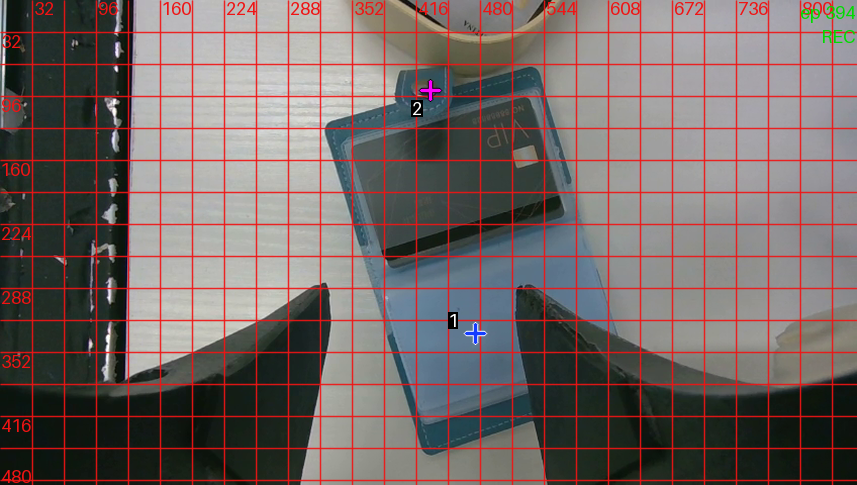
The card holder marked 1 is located 5.4 centimeters from the end effector's fingertips.
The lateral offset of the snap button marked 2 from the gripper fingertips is 0.3 centimeters to the right.
